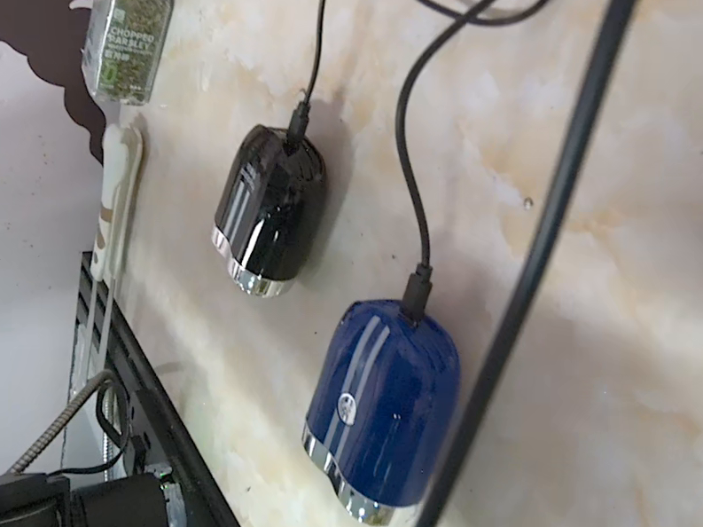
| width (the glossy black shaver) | 4.9 cm |
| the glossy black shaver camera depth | 26.6 cm |
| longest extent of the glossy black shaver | 7.3 cm |
